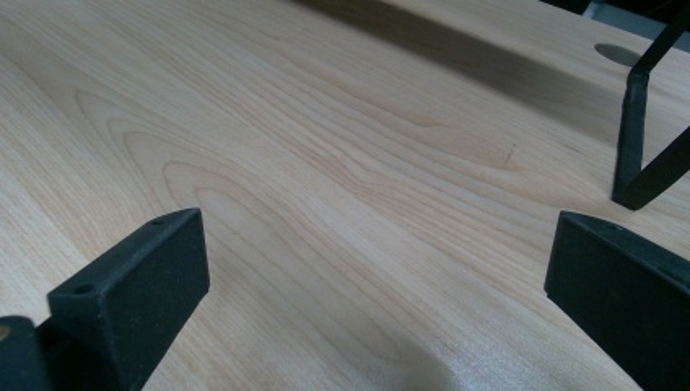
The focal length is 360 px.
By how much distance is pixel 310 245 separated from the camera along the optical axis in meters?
0.190

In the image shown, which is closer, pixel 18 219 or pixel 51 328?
pixel 51 328

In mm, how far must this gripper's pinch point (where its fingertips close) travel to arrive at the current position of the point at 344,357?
76

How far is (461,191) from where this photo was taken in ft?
0.780

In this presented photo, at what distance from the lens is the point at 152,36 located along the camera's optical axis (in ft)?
1.052

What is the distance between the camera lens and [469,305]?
17.9 centimetres

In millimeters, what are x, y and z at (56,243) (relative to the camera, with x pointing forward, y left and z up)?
(170, 140, -23)

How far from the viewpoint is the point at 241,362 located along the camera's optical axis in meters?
0.145

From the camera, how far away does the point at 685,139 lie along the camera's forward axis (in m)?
0.208

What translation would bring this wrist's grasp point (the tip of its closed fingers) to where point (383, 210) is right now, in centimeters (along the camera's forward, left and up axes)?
(10.3, -1.5, -0.3)

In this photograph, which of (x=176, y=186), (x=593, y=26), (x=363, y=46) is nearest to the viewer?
(x=176, y=186)

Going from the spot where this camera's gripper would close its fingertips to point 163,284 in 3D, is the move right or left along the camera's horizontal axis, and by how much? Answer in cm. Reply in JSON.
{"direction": "left", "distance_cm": 4.7}

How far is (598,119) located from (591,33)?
0.279m

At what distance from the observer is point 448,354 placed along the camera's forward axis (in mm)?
160

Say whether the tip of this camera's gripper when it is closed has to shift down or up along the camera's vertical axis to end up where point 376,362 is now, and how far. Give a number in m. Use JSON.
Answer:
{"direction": "down", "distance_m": 0.066}

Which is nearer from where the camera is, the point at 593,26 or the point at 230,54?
the point at 230,54

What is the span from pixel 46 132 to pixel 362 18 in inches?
13.44

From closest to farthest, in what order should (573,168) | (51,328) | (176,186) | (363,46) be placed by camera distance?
(51,328) → (176,186) → (573,168) → (363,46)

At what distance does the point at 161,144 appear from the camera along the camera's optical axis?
22.7 centimetres

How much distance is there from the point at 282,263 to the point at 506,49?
0.396 metres

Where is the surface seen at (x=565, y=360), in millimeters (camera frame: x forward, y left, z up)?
(166, -105, -78)

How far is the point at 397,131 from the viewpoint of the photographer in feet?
0.899

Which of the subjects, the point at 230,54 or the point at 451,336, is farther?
the point at 230,54

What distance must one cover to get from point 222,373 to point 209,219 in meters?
0.082

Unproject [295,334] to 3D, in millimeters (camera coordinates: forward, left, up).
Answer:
(156, 22, -62)

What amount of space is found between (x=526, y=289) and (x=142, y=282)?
7.40 inches

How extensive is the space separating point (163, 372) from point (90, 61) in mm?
262
